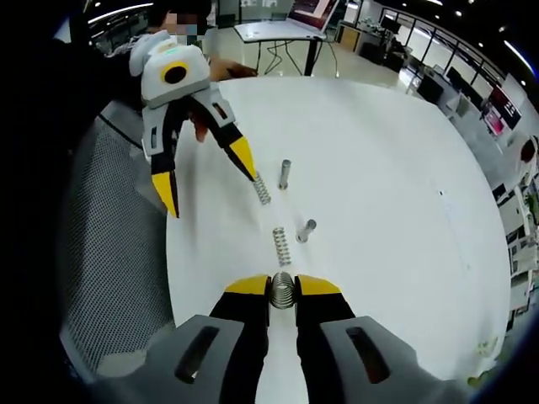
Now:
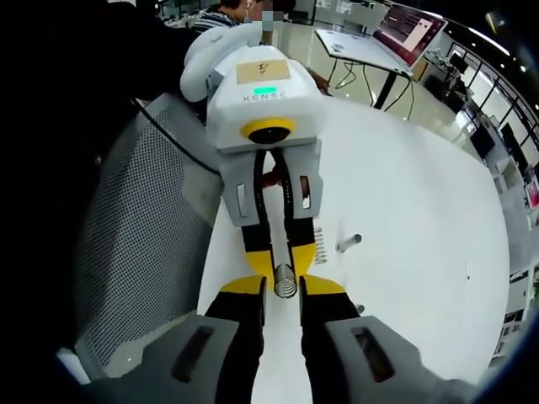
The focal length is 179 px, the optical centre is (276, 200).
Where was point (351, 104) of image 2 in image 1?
[277, 78]
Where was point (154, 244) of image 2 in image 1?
[122, 224]
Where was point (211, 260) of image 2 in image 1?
[173, 228]
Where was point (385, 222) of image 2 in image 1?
[324, 156]
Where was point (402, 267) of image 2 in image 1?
[357, 189]
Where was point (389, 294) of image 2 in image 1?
[353, 216]
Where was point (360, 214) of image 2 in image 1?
[297, 154]
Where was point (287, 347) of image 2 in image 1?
hidden
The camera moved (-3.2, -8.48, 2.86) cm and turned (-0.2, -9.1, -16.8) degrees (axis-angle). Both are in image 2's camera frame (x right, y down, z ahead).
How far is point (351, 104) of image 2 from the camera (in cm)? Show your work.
Same point in image 1: (277, 78)
Lens distortion: too large to triangulate
Depth by eye: about 41.9 cm
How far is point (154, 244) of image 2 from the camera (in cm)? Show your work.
Same point in image 1: (122, 224)
Lens distortion: too large to triangulate
Depth by eye: about 19.0 cm
